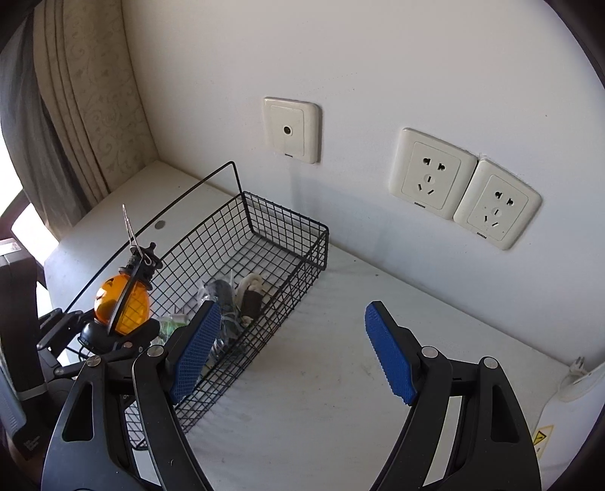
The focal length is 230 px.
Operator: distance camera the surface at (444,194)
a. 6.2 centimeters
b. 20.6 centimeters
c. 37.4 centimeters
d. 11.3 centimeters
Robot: b
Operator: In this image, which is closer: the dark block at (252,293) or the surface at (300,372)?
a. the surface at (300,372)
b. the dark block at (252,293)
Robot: a
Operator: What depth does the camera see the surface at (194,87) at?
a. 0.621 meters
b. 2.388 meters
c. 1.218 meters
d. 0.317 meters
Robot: d
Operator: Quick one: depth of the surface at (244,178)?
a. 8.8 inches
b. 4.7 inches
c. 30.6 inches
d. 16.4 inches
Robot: d
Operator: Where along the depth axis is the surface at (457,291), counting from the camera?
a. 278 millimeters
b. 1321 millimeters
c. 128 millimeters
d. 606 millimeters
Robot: a
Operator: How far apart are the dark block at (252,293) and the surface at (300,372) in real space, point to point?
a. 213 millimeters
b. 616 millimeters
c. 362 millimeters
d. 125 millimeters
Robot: d
